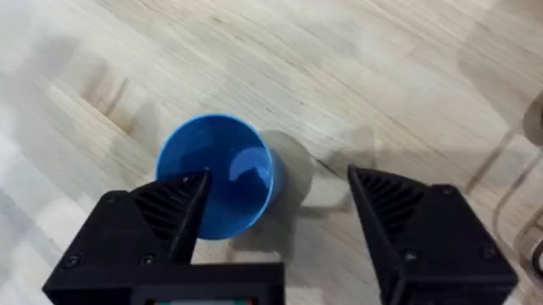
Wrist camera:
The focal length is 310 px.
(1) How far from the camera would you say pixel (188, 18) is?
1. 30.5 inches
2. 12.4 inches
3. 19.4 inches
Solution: 2. 12.4 inches
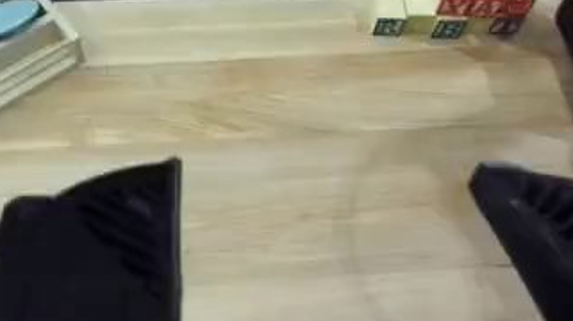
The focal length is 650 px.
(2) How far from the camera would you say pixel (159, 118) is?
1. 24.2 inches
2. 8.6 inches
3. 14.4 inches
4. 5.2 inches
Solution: 1. 24.2 inches
